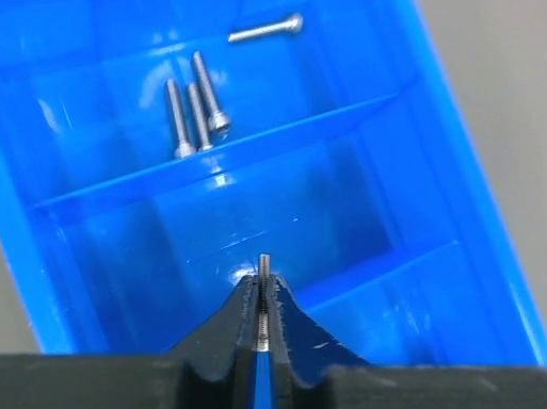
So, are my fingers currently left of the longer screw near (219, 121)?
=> no
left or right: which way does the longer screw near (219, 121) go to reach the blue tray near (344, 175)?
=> right
